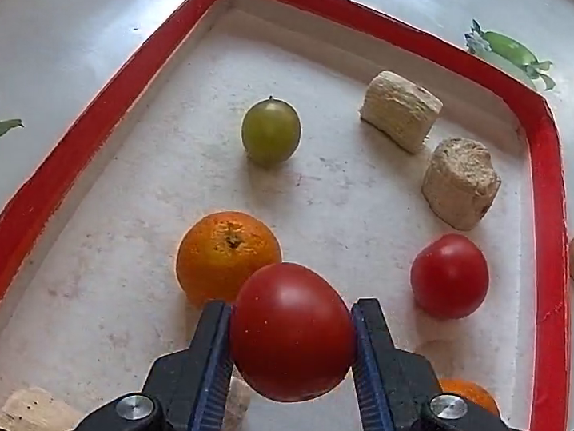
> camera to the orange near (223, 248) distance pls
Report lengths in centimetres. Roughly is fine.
Looks like 15 cm.
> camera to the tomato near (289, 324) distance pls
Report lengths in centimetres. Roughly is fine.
Looks like 10 cm.
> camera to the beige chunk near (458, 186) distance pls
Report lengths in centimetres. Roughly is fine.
Looks like 21 cm.
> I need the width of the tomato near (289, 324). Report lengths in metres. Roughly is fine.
Close to 0.03 m.
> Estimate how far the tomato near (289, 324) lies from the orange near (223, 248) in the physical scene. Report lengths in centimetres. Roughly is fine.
About 6 cm, straight-line.
